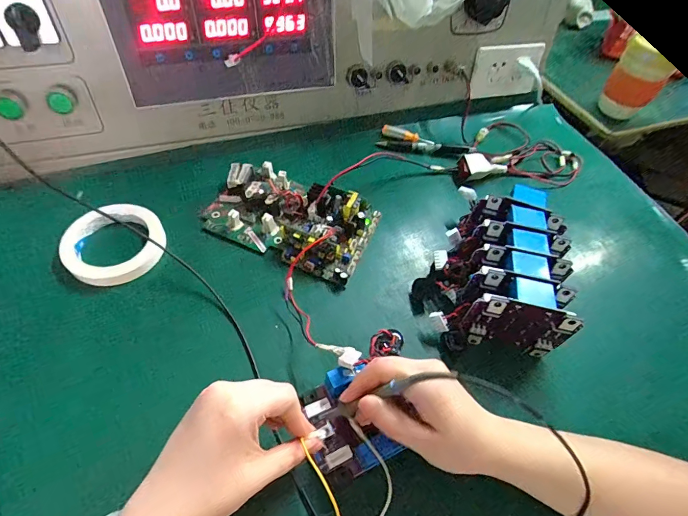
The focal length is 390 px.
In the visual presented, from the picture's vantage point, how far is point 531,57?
0.604 meters

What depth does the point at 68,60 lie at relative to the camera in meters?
0.428

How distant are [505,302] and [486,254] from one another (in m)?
0.066

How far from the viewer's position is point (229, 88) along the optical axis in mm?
501

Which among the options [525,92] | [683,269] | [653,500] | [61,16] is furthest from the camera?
[525,92]

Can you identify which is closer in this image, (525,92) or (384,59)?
(384,59)

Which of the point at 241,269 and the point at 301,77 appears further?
the point at 301,77

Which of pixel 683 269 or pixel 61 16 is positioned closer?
pixel 61 16

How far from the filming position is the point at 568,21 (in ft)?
3.202

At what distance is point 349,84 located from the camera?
54.4cm

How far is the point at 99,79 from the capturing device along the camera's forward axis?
44.8 cm

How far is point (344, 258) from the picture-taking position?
0.454 meters

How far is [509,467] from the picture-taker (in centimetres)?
29.4

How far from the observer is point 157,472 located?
0.250m

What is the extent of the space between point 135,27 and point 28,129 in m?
0.175

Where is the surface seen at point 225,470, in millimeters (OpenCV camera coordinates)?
(-75, 135, 247)

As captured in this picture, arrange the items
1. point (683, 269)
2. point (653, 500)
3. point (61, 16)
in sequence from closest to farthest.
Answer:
point (653, 500) → point (61, 16) → point (683, 269)

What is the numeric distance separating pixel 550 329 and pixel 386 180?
29.0 cm

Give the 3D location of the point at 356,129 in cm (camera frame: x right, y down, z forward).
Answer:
(1.9, -19.5, 58.9)

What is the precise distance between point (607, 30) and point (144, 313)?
41.26 inches

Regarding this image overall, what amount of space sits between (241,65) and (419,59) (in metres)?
0.252

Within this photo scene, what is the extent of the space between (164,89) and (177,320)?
0.284m

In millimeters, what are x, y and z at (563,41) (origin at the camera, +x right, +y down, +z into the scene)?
(561, -555, 992)
